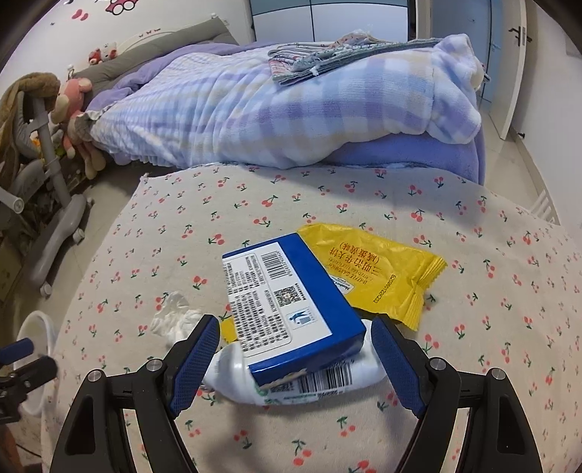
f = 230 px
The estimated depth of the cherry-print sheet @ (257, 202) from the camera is 242 mm.
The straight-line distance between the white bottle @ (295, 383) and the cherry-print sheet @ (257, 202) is 182 mm.
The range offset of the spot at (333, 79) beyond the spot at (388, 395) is 62 mm.
